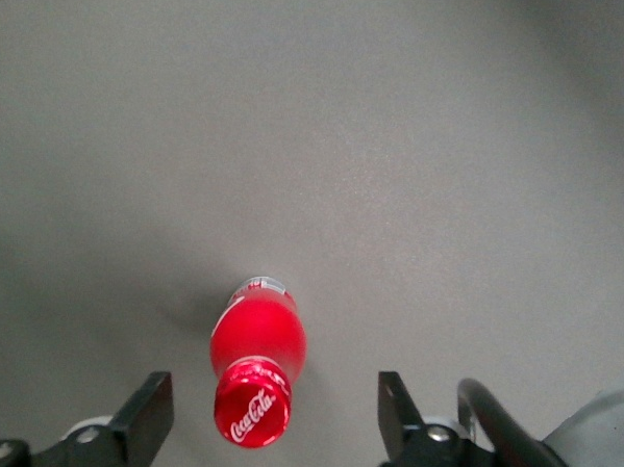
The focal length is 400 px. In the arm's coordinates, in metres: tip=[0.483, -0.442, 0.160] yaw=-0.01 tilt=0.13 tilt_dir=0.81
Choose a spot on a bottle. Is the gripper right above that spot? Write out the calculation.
Bottle: at (257, 354)
Where the gripper would land: (270, 382)
Gap right in the image ≈ -0.004 m
Gap up in the image ≈ 0.011 m
Image right, in the arm's axes = (cos(yaw), sin(yaw)) = (cos(-0.01), sin(-0.01)) = (1.000, -0.010)
Image up, in the arm's axes = (-sin(yaw), cos(yaw)) = (0.010, 1.000)
Move = gap right × image right + gap up × image up = -0.004 × (1.000, -0.010) + 0.011 × (0.010, 1.000) = (-0.004, 0.011) m
New position = tip + move = (0.483, -0.442) + (-0.004, 0.011) = (0.479, -0.431) m
Distance to move = √((-0.004)² + 0.011²) = 0.012 m
Lined up (within 0.02 m)? 0.012 < 0.02, so yes
